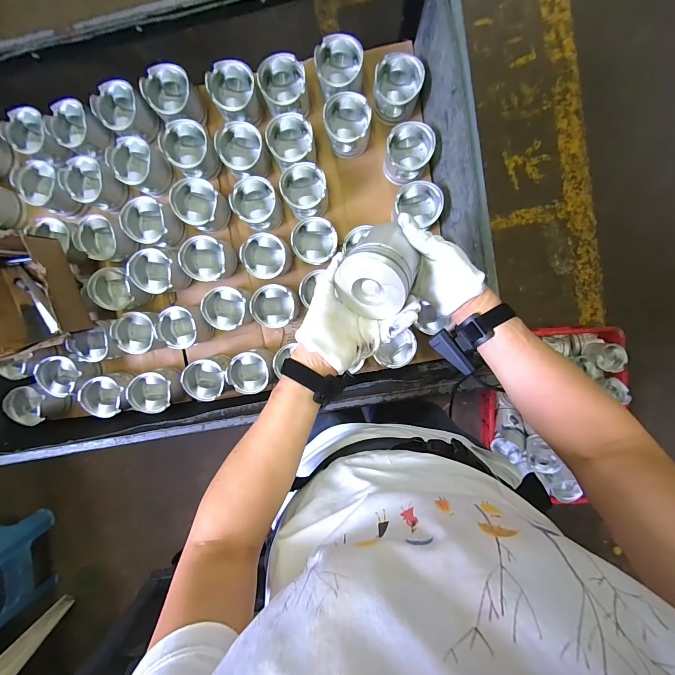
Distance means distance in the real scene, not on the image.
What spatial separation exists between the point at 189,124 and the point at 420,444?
0.72m

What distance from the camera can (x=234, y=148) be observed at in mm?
680

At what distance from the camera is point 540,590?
17.2 centimetres

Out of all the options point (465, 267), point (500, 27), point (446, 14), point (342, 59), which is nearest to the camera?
point (465, 267)

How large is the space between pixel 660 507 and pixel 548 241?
121.9cm

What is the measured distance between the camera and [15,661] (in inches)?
44.89

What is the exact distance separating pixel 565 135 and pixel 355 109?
94.7cm

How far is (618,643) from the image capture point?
0.15 metres

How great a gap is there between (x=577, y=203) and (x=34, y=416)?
173.8 cm

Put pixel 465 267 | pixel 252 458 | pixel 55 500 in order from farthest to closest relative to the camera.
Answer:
pixel 55 500 > pixel 465 267 > pixel 252 458

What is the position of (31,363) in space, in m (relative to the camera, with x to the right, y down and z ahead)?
(-0.663, 0.056, 0.693)

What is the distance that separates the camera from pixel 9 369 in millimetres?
712

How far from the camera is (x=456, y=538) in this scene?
21.3 centimetres

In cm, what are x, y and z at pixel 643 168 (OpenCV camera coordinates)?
(122.7, -67.8, 128.0)

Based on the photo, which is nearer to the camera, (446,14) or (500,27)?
(446,14)

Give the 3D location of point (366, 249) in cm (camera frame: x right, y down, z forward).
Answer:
(3.5, -10.9, 39.4)

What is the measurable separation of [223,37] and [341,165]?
866 mm

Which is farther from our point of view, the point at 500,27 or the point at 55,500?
the point at 55,500

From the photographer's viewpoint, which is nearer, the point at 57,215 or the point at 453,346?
the point at 453,346

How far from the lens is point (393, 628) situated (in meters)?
0.17

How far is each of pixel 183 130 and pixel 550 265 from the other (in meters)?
1.24

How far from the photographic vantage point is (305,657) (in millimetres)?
167

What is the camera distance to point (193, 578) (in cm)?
26.9
